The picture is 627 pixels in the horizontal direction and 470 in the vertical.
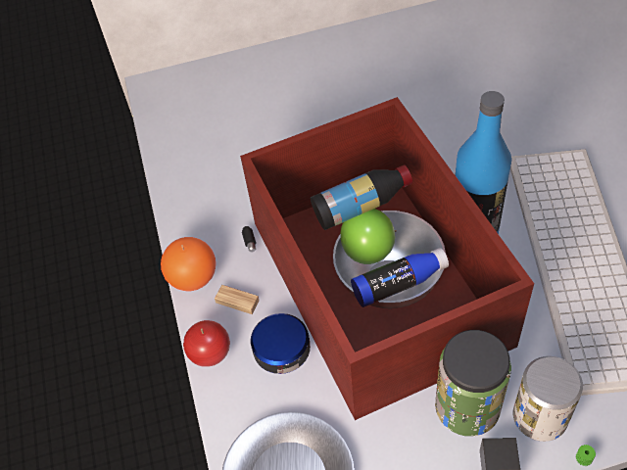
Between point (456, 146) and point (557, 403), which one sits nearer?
point (557, 403)

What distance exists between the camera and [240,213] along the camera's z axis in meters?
1.371

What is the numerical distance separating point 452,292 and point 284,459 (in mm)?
357

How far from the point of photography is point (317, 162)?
1.285 m

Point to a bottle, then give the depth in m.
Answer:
(486, 161), 1.126 m

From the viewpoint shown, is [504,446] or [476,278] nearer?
[504,446]

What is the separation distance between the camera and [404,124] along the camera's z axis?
125.1 cm

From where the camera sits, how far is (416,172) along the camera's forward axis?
1.278m

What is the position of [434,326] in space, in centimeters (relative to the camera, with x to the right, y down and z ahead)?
(15.1, 11.4, 102.7)

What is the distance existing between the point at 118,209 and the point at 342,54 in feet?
3.266

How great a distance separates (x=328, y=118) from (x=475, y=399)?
0.647 metres

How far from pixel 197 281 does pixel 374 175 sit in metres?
0.312

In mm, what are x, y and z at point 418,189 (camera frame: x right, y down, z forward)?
(166, -72, 1299)

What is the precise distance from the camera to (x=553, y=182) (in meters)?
1.341

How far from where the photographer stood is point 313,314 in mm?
1137

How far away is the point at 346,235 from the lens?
1.202 metres

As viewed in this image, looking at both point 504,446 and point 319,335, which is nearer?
point 504,446

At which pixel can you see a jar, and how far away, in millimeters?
(472, 382), 1004 millimeters

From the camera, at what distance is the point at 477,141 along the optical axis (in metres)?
1.119
